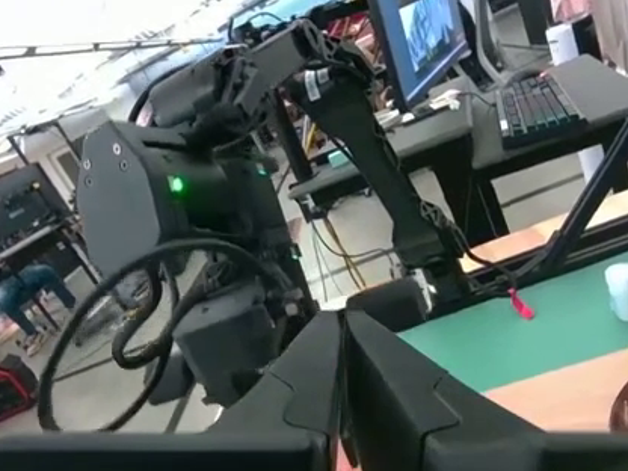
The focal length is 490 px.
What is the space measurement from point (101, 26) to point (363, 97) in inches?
189.90

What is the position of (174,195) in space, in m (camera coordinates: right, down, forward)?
(-0.071, -0.020, 0.248)

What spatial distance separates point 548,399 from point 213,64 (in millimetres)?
317

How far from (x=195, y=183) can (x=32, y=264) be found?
14.214 feet

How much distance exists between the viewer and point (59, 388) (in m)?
3.518

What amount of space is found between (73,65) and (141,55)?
2.206 ft

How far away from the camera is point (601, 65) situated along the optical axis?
1.223 meters

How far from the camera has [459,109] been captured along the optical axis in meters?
1.192

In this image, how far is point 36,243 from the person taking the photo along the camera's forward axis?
152.47 inches

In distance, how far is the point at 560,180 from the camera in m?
2.707

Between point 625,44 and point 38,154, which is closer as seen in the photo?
point 625,44

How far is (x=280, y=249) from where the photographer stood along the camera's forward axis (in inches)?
12.21

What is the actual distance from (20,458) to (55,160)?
537.9cm

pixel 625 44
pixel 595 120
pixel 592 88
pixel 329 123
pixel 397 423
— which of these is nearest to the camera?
pixel 397 423

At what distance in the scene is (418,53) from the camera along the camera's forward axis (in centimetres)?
107.9

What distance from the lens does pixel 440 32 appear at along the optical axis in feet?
4.066

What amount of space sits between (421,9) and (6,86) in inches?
185.01

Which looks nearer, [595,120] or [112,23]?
[595,120]

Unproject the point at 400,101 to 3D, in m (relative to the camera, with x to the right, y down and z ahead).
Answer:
(0.171, -0.264, 0.979)

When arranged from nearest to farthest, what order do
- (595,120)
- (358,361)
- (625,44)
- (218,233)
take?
1. (358,361)
2. (218,233)
3. (595,120)
4. (625,44)

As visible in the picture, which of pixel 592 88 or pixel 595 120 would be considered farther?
pixel 592 88

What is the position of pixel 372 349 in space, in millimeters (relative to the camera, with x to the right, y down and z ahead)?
(10, 20, 85)

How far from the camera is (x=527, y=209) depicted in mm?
2607
